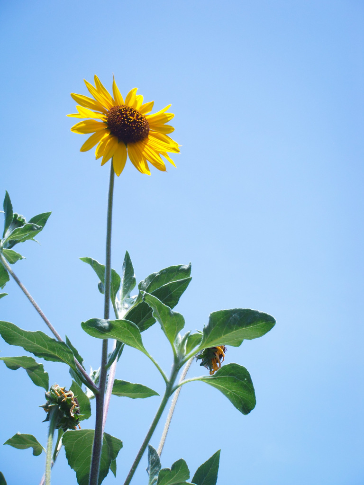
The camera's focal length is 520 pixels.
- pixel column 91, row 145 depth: 0.416 meters
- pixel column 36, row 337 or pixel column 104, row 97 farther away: pixel column 104, row 97
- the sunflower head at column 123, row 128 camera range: 0.428 meters
